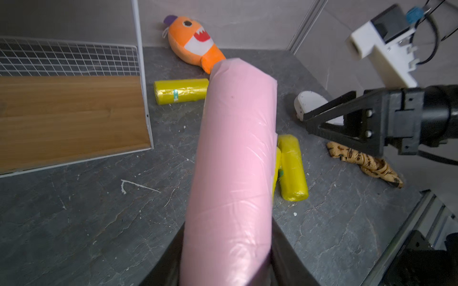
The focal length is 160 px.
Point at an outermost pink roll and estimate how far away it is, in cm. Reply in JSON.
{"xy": [228, 223], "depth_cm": 6.5}
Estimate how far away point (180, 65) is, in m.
0.480
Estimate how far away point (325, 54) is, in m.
0.707
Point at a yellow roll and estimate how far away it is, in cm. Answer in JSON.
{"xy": [180, 90], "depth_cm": 37.4}
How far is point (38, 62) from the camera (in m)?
0.341
